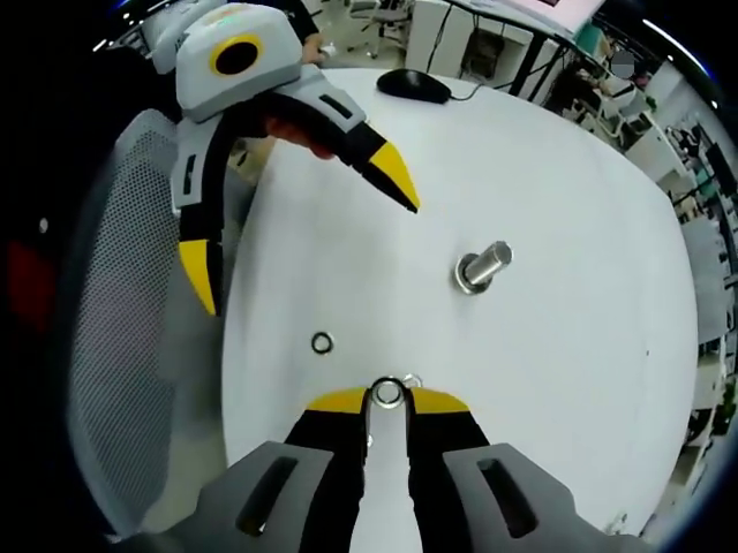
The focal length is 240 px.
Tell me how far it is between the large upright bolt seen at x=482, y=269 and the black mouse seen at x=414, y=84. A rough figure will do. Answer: About 29 cm.
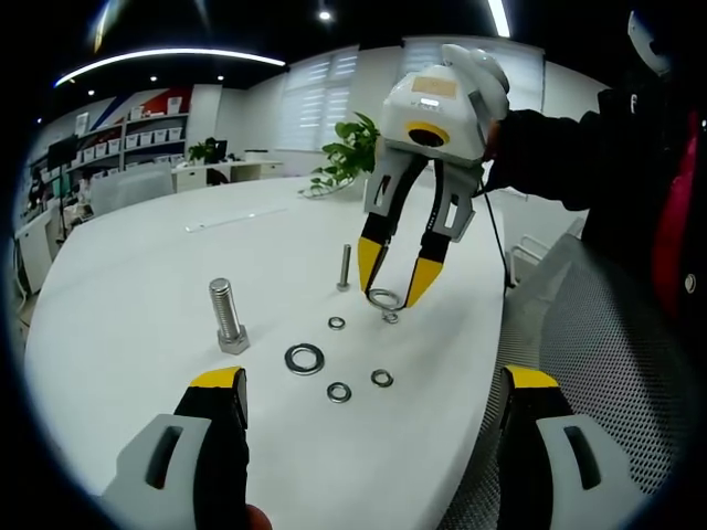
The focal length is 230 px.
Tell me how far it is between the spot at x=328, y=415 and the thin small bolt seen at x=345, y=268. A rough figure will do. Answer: About 18 cm.
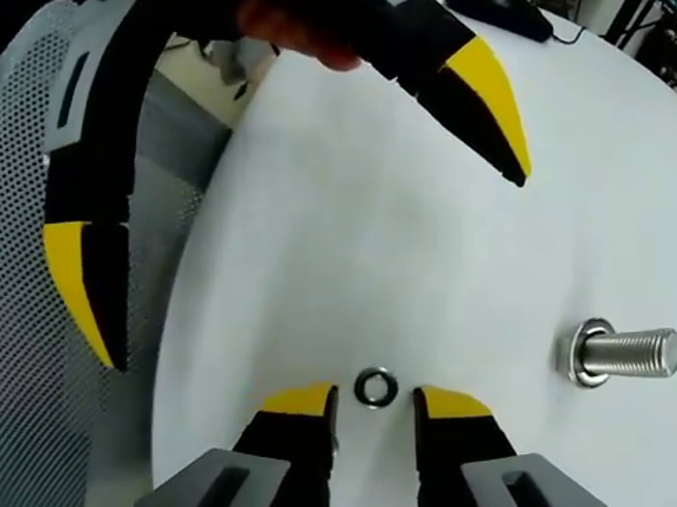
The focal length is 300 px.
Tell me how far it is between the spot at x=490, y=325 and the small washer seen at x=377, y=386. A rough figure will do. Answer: About 6 cm.
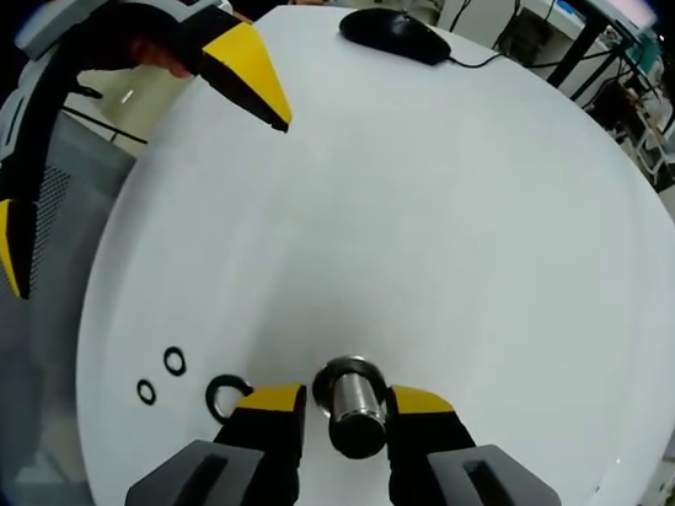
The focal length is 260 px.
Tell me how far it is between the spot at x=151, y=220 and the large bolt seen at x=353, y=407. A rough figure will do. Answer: About 18 cm.
